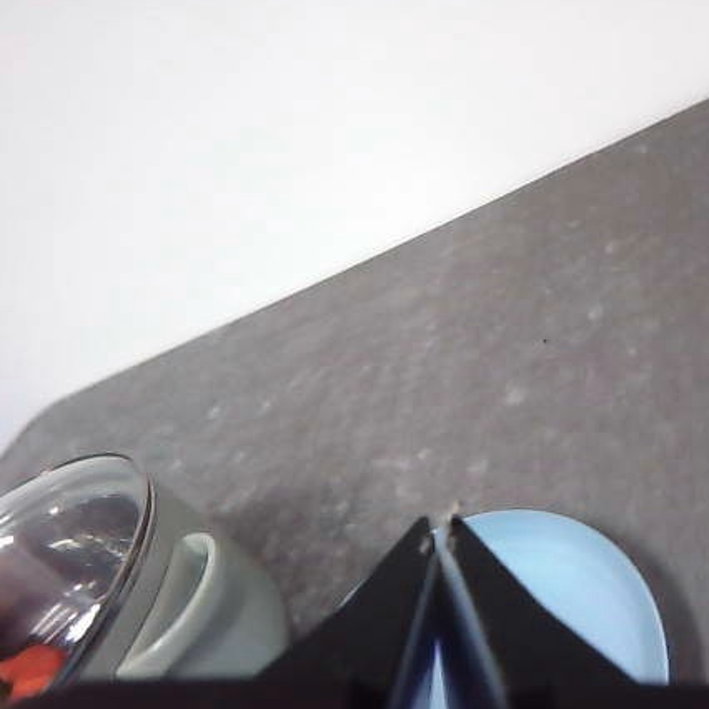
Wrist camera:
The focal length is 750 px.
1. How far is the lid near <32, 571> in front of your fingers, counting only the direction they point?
10.6 in.
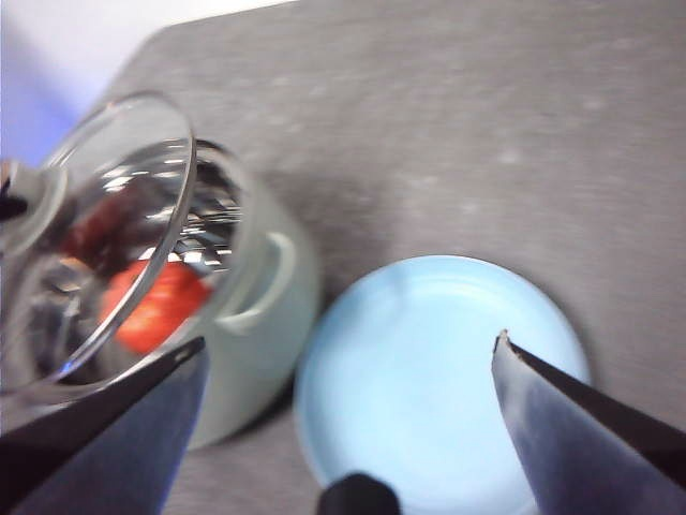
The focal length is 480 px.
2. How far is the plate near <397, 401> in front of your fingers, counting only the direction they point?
7.0 in.
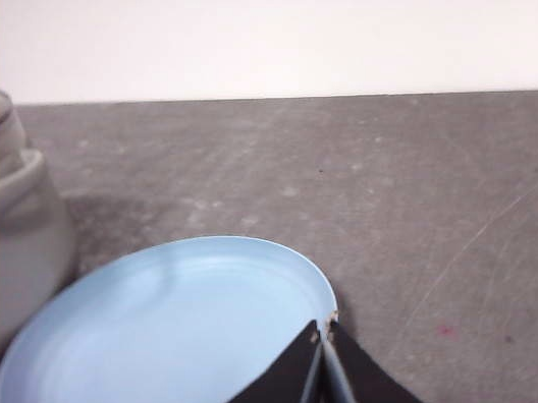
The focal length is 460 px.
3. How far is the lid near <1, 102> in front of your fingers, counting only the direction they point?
8.7 in.
